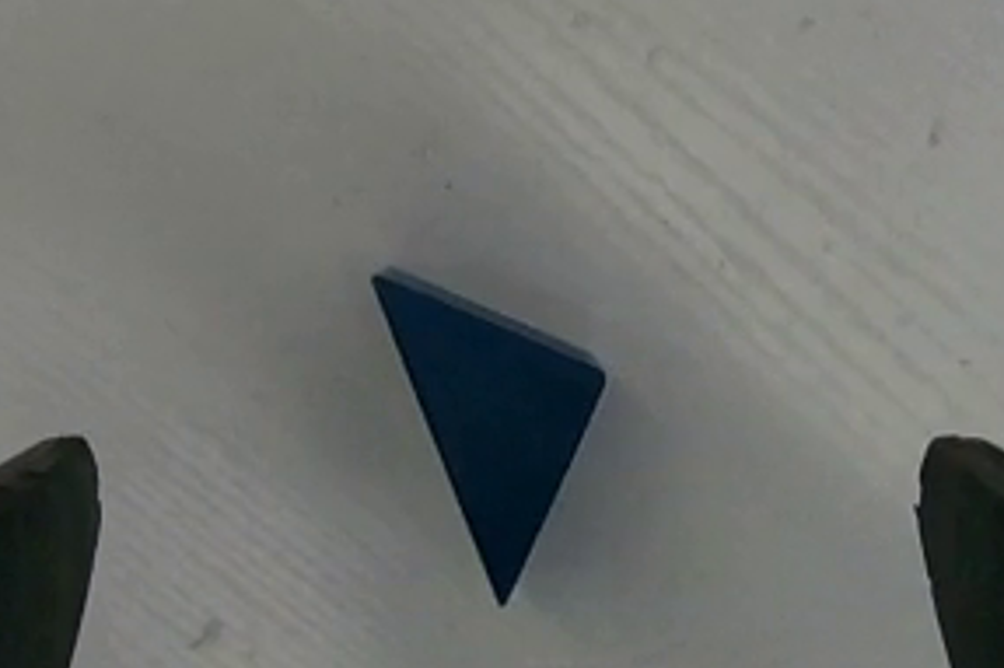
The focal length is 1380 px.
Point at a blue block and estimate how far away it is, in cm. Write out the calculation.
Pixel: (505, 389)
Edge pixels: (434, 441), (603, 375)
Apparent span = sqrt((603 - 434)^2 + (441 - 375)^2) = 181 px
True span: about 2.9 cm
Depth = focal length * true span / apparent span = 1380 * 2.9 / 181 = 22.1 cm
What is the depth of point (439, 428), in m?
0.216
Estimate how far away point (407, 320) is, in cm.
21.5
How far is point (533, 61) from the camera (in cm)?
23.4
